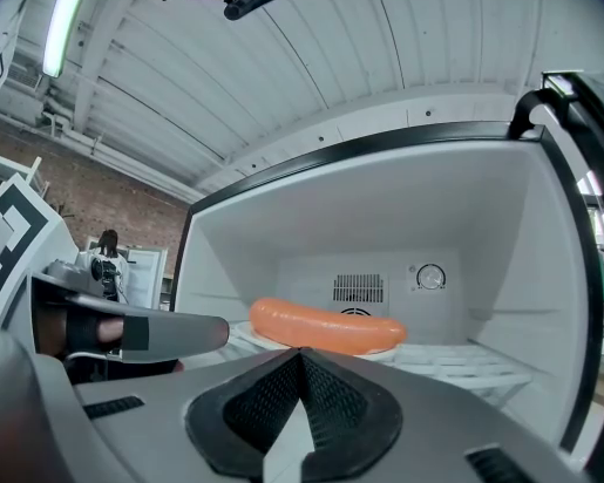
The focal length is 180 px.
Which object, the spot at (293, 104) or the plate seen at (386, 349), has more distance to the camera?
The spot at (293, 104).
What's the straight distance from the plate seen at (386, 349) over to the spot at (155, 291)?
1.91m.
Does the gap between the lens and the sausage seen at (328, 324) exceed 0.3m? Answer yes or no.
No.
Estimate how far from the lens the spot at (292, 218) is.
0.21m.
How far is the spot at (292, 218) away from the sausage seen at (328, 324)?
0.13m.
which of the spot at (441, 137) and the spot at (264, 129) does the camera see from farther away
The spot at (264, 129).
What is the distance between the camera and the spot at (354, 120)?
1.44m.
